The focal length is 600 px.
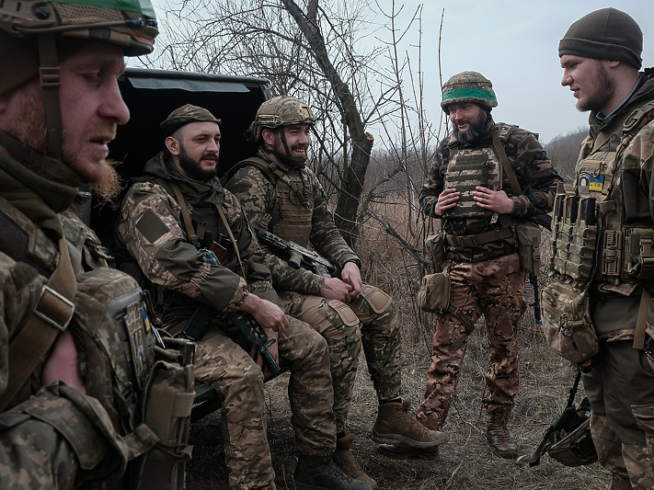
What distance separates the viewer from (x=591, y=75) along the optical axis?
2.68 metres

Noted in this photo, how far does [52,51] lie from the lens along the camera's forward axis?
1.24 meters

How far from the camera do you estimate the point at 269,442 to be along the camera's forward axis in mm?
3999

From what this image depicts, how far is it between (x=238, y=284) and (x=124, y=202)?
78 centimetres

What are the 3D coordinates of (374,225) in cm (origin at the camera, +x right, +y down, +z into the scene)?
(58, -23, 723)

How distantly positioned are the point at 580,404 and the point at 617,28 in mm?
1826

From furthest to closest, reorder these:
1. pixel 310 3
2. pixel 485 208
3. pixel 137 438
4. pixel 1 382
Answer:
pixel 310 3, pixel 485 208, pixel 137 438, pixel 1 382

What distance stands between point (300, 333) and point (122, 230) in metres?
1.12

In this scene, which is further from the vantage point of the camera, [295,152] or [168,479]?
[295,152]

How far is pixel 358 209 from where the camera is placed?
669 cm

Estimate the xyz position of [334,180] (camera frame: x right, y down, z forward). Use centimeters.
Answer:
(9, -80, 751)

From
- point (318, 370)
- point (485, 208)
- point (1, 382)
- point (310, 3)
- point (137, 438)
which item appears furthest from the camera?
point (310, 3)

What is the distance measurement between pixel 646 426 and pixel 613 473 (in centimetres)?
46

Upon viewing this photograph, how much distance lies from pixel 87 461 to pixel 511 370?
3.51m

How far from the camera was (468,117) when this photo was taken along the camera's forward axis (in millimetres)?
4161

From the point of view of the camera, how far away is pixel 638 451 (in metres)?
2.40

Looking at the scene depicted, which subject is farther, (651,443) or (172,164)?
(172,164)

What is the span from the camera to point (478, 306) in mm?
4260

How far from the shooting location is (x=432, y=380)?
4083mm

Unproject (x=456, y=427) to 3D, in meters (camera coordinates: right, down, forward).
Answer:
(0.94, 1.32, 4.34)

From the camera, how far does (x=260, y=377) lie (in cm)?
298

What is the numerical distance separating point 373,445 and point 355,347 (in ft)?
2.87

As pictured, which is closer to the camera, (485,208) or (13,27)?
(13,27)
